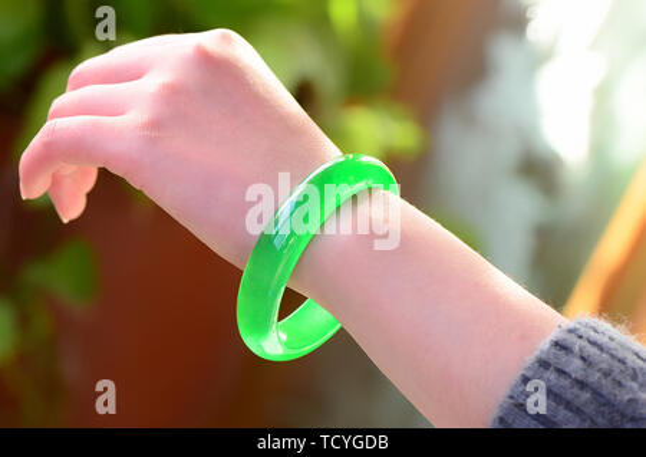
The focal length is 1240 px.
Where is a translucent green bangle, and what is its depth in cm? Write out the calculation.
Position in the image: (289, 253)
Edge pixels: (256, 352), (348, 154)
Span in the image = √((348 − 256)² + (352 − 154)²) = 218 px
Real span ≈ 7.1 cm
Depth = focal length × real span ÷ span in the image = 1240 × 7.1 ÷ 218 = 40.4 cm
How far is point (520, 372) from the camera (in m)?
0.374
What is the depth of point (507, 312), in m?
0.384
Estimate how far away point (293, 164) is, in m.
0.416
